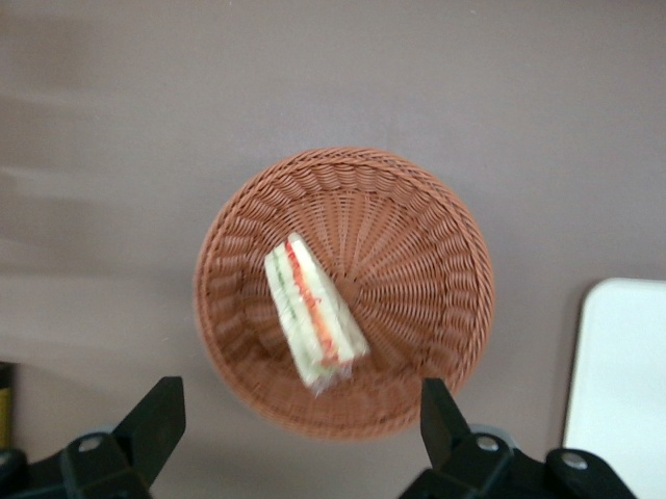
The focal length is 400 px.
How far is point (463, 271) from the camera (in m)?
0.405
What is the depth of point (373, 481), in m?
0.473
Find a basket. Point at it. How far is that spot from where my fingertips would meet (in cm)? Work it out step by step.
Where the fingertips would meet: pixel (305, 384), depth ≈ 16.3 cm
Basket: pixel (437, 261), depth ≈ 43.1 cm
Ahead = object depth - fingertip depth = 43.1 - 16.3 = 26.8 cm
Right of the fingertips ≈ 12.1 cm
Down from the fingertips ≈ -4.5 cm
Distance = sqrt(ahead^2 + right^2 + down^2) = sqrt(26.8^2 + 12.1^2 + (-4.5)^2) = 29.7 cm
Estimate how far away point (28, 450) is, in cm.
47.7
